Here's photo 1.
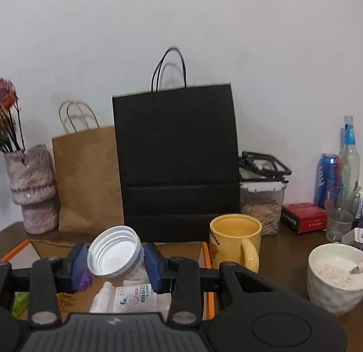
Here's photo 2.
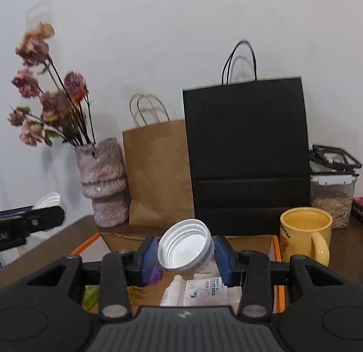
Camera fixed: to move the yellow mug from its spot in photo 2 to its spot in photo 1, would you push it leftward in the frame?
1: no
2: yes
2: yes
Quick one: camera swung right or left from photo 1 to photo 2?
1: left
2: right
1: left
